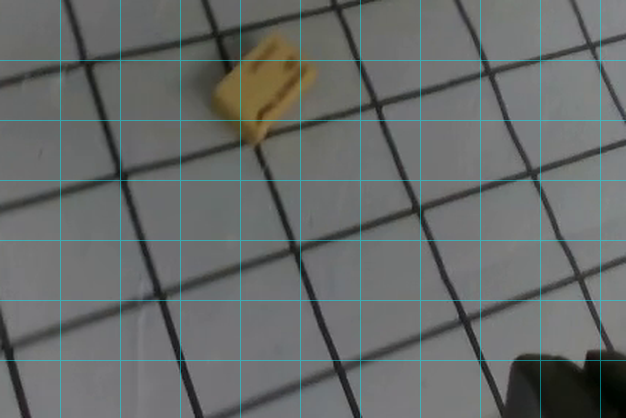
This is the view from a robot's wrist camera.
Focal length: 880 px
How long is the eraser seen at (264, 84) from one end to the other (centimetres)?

4

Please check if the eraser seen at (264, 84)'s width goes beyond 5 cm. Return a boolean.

False

